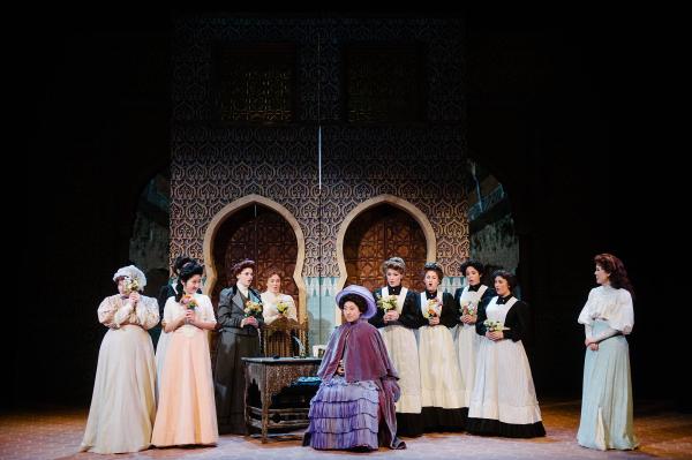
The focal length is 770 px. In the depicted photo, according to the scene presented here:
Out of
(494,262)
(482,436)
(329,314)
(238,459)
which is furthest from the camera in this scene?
(494,262)

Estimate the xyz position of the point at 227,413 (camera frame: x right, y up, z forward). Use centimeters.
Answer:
(-121, -188, 791)

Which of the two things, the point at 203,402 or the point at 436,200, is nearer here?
the point at 203,402

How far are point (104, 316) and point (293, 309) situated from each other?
242 cm

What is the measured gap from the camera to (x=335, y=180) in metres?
9.72

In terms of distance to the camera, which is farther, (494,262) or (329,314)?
(494,262)

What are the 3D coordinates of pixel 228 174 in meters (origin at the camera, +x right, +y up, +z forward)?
(-1.46, 0.69, 9.63)

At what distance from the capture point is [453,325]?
825 cm

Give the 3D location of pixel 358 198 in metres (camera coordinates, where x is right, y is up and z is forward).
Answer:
(0.15, 0.39, 9.70)

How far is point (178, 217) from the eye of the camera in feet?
31.2

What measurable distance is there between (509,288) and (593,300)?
0.88 meters

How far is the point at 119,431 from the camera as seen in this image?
6586 millimetres

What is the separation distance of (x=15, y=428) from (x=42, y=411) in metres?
1.64

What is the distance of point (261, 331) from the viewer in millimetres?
8320

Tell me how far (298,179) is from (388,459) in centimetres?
429

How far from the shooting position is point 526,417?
7.42m

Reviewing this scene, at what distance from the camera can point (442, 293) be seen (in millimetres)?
8305

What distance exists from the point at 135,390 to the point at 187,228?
311cm

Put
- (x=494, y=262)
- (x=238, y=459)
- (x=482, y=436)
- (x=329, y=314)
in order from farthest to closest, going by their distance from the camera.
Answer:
(x=494, y=262), (x=329, y=314), (x=482, y=436), (x=238, y=459)

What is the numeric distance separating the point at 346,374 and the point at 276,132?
13.0 ft

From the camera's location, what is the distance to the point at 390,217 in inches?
397

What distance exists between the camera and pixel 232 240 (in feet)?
32.6

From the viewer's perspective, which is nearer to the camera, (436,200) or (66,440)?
(66,440)
